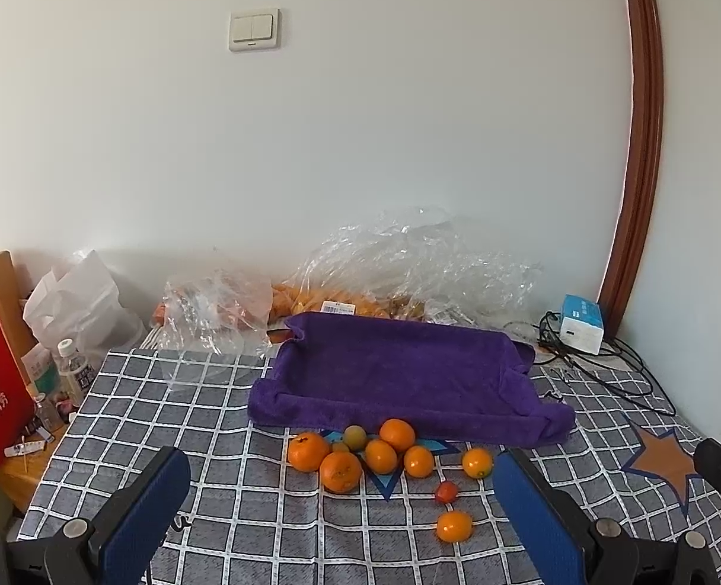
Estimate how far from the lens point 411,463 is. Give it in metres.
Estimated at 0.334 m.

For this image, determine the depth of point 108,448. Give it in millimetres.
Somewhere near 310 mm.

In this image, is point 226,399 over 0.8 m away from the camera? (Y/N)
N

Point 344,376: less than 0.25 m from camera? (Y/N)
N

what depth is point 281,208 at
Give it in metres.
It's about 0.638 m away.

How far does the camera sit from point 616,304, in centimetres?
I'd say 70.5 cm.

